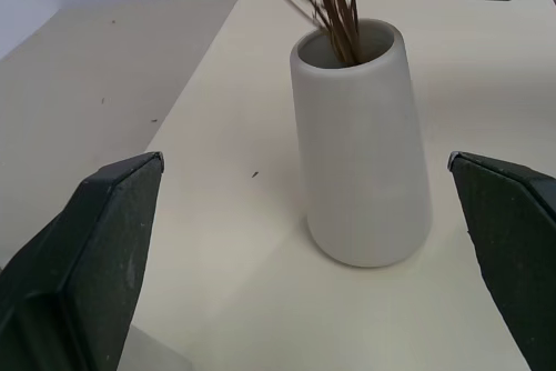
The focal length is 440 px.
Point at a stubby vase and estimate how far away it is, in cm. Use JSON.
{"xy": [360, 146], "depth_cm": 21.9}
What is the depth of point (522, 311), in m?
0.076
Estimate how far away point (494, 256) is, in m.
0.086
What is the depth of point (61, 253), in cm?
6.2
